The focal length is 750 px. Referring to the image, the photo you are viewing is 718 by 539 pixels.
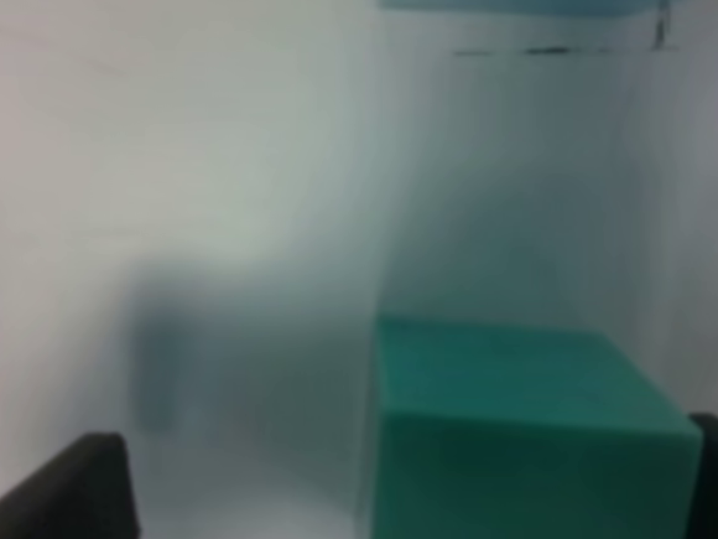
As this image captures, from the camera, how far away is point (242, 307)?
0.129 meters

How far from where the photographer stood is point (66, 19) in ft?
0.392

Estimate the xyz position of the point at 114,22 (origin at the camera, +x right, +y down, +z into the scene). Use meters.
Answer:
(-0.038, -0.039, 0.120)

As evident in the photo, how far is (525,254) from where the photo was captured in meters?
0.128

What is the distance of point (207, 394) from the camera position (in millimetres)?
132

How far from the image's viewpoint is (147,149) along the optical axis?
4.86 inches

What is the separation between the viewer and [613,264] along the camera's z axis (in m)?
0.128

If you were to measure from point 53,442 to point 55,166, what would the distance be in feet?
0.156

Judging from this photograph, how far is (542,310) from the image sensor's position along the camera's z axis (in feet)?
0.427

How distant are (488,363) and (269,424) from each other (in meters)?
0.042

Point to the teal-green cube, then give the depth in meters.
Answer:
(526,457), 0.095 meters

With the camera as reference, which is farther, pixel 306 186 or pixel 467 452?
pixel 306 186

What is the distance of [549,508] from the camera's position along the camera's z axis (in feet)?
0.315

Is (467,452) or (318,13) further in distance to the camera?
(318,13)

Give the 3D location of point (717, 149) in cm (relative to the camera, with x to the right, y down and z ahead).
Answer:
(5.9, -2.0, 12.4)

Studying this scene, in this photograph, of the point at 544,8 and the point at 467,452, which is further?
the point at 544,8

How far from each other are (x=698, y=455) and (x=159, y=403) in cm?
8.6

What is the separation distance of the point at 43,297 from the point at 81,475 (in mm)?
38
